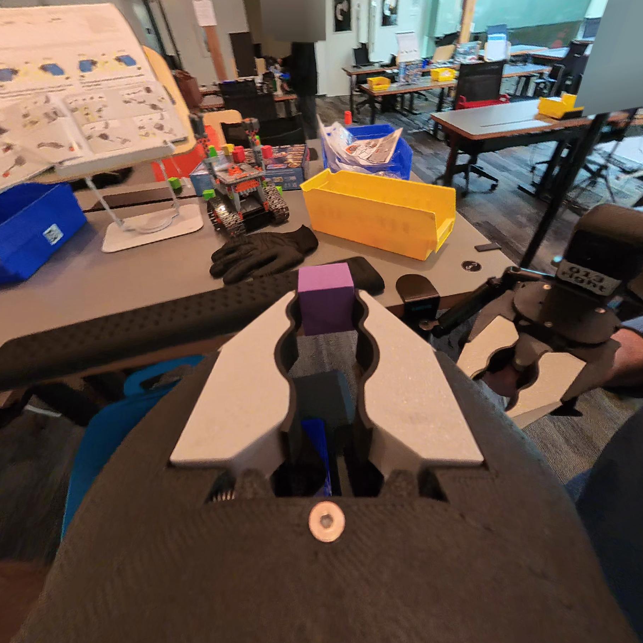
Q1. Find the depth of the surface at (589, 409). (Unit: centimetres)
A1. That's 136.6 cm.

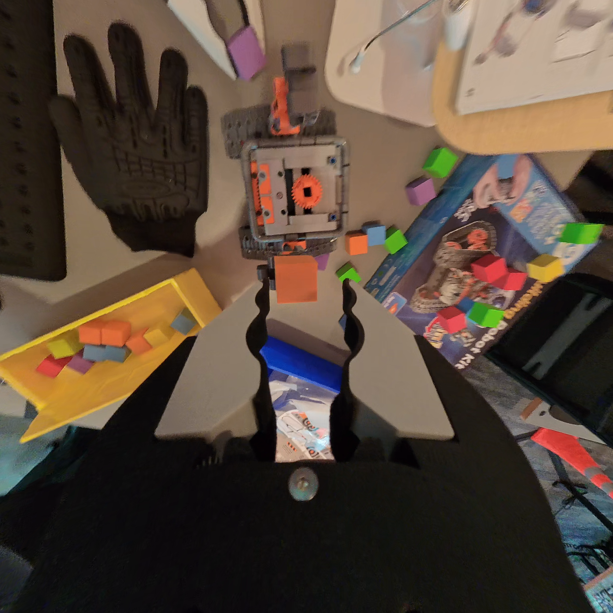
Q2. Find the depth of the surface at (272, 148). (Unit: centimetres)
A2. That's 22.2 cm.

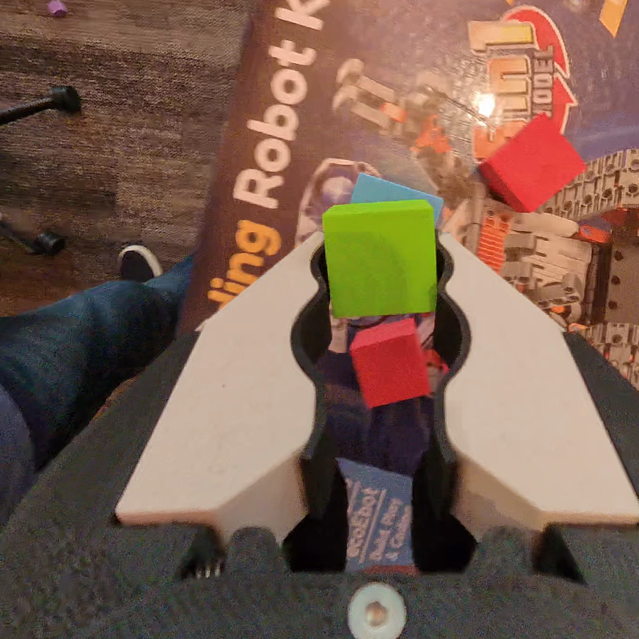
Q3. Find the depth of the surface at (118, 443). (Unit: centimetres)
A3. That's 7.8 cm.

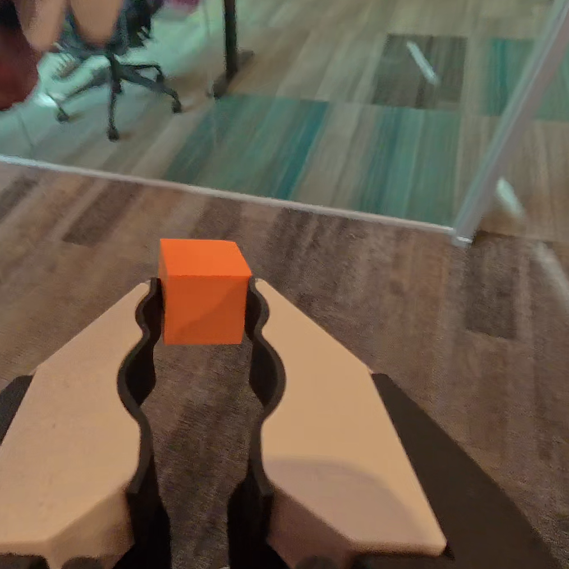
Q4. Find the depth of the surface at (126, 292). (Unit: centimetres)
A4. That's 156.3 cm.

